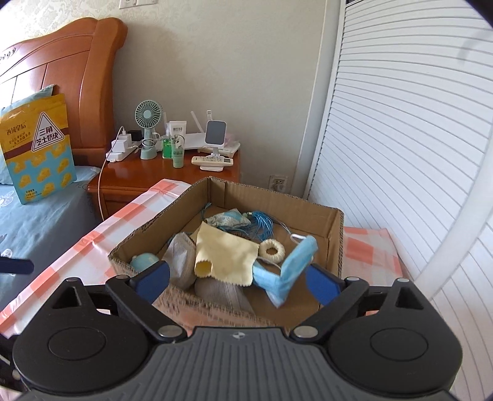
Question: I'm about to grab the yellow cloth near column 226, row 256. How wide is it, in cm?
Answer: roughly 7.6 centimetres

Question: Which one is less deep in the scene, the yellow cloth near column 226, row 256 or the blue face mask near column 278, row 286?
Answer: the blue face mask

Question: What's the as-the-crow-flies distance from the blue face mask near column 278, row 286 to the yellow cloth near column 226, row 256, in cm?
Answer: roughly 8.4 centimetres

